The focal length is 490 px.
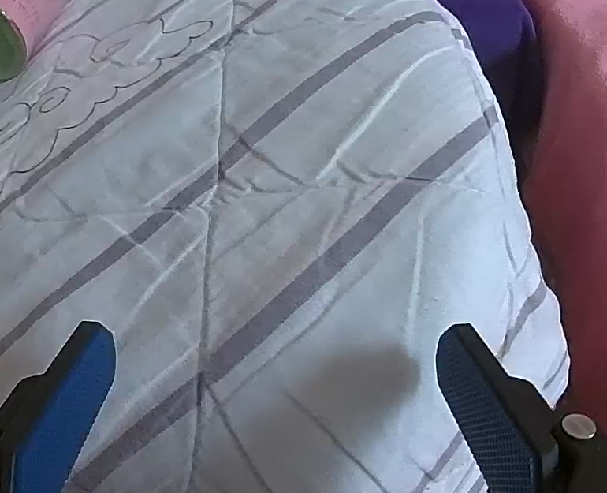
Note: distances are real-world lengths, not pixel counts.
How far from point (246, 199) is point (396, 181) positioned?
5.1 centimetres

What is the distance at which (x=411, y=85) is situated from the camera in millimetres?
181

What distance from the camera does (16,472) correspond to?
6.4 centimetres

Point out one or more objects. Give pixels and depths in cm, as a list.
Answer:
- quilt [243, 175]: 17.0 cm

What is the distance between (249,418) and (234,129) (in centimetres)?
10.9

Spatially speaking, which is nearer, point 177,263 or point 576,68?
point 177,263

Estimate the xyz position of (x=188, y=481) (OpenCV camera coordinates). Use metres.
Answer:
(-0.029, 0.062, 0.115)

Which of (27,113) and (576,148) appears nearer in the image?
(27,113)

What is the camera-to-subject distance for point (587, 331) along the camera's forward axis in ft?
1.396

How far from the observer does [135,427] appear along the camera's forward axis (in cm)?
12.5

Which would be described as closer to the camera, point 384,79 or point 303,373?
point 303,373

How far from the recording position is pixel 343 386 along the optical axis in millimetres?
127

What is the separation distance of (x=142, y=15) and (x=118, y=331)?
0.204 metres

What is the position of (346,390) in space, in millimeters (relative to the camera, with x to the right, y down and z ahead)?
(12, 39, 126)

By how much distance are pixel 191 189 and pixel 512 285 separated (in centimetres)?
12.1

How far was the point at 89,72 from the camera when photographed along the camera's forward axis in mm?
233

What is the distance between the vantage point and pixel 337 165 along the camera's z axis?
6.50 inches

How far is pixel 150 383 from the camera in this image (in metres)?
0.132
